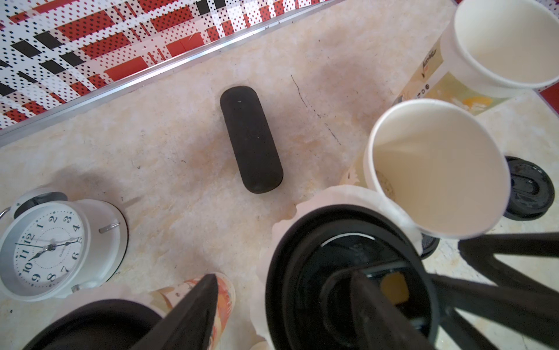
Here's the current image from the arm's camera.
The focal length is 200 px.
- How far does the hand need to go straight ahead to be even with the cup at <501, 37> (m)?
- Around 0.15 metres forward.
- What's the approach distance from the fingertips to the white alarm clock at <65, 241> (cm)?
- Approximately 11 centimetres.
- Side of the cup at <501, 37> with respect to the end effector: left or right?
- Right!
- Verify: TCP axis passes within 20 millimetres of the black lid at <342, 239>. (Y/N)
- N.
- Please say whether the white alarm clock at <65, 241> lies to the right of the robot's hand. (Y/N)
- N.
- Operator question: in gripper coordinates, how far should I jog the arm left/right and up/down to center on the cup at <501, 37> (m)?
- You'd move 0.20 metres right and 0.11 metres up.
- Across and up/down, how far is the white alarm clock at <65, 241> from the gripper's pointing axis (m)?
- It's 0.26 metres left and 0.09 metres down.
